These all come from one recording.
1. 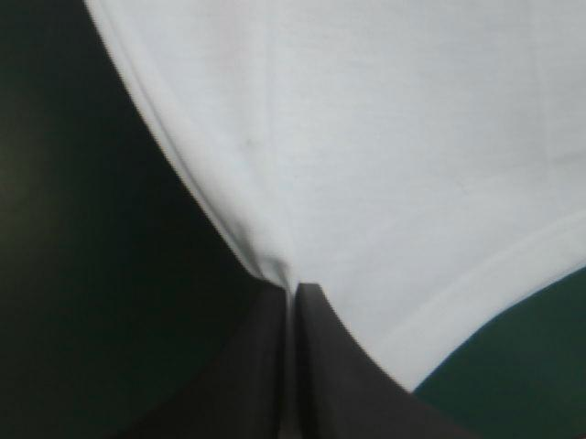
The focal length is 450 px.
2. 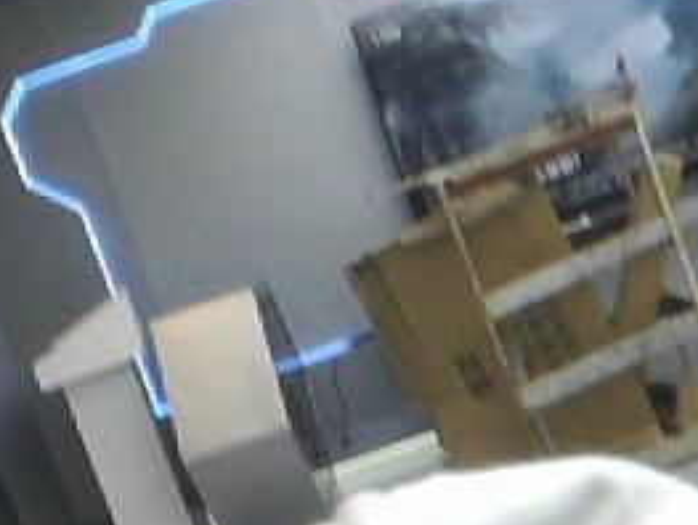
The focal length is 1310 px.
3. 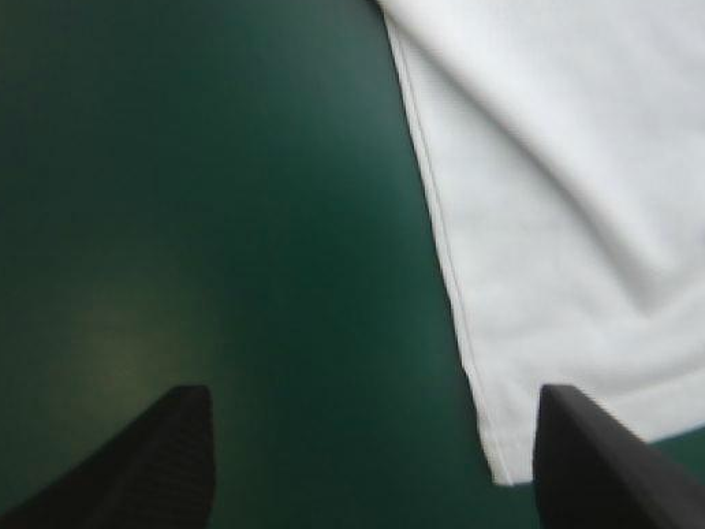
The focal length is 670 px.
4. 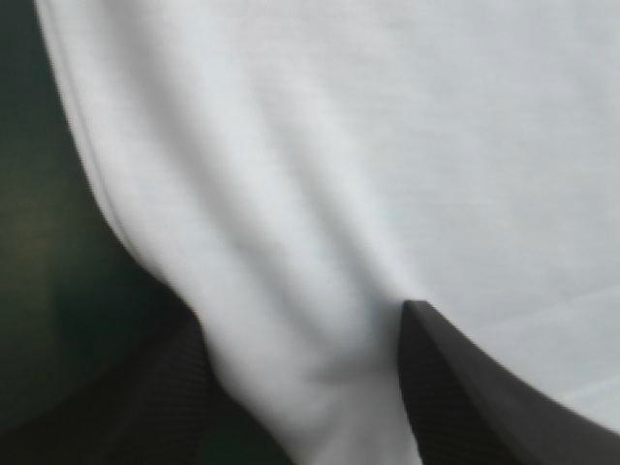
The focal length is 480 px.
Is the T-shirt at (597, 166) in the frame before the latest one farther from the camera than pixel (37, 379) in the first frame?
yep
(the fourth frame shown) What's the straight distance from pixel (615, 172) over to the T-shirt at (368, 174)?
about 7.0 cm
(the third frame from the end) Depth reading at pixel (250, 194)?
about 623.3 cm
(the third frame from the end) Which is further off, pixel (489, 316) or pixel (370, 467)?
pixel (370, 467)
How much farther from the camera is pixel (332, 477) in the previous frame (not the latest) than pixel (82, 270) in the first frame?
9.5 cm
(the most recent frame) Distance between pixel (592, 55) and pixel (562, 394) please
about 9.7 cm
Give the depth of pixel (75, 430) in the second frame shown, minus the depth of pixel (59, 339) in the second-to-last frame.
643.9 cm
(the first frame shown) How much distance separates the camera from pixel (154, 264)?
about 16.4 cm
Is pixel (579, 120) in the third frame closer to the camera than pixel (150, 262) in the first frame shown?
nope
